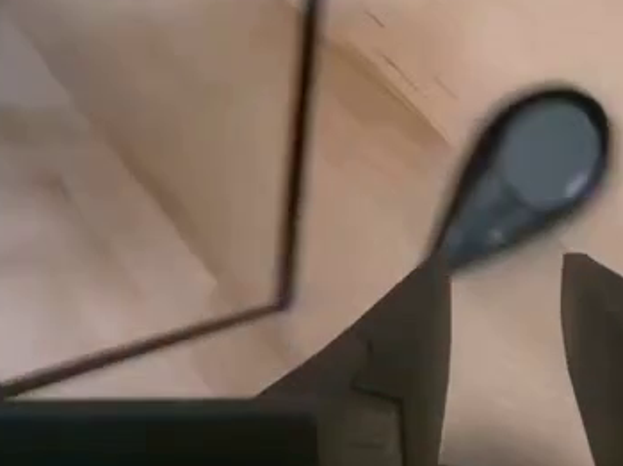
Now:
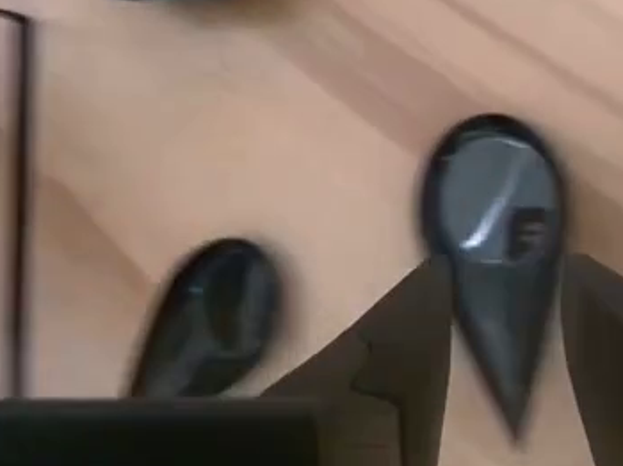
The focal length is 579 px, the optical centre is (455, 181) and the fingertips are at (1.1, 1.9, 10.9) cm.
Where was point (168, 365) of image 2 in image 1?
[476, 217]
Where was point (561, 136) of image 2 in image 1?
out of view
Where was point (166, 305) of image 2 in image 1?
[479, 153]
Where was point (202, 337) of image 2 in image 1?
[523, 182]
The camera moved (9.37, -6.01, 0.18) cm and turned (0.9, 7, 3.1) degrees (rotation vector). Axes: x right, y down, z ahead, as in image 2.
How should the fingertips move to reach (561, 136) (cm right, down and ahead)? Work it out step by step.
In image 1: out of view, so can't triangulate
Depth by eye ≈ 18.5 cm
Right of the camera = (x - centre x) × depth / focal length = (561 - 455) × 18.5 / 579 = 3.4 cm
Down from the camera = (y - centre y) × depth / focal length = (136 - 181) × 18.5 / 579 = -1.4 cm
From the fingertips = (right, down, depth) - fingertips = (3.4, -1.4, 18.5) - (1.1, 1.9, 10.9) = (2.3, -3.3, 7.6) cm
Between the fingers? no
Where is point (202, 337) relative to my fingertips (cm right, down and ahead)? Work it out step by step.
In image 1: (523, 182)
Lens distortion: small
Corrected for the turn = (523, 182) rotated by (-0.9, -7, -3.1) degrees = (452, 189)
Shift in x = 452 - 202 = 250 px
Pixels from centre = 452 - 455 = -3 px
Depth = (focal length × move right - pixels from centre × move ahead) / shift = (579 × 9.37 - (-3) × 0.18) / 250 = (5425.23 - (-0.54)) / 250 = 5425.77 / 250 = 21.7 cm
Right of the camera = (x - centre x) × depth / focal length = (202 - 455) × 21.7 / 579 = -9.5 cm
Down from the camera = (y - centre y) × depth / focal length = (337 - 181) × 21.7 / 579 = 5.8 cm
From the fingertips = (right, down, depth) - fingertips = (-9.5, 5.8, 21.7) - (1.1, 1.9, 10.9) = (-10.6, 3.9, 10.8) cm
Between the fingers? no
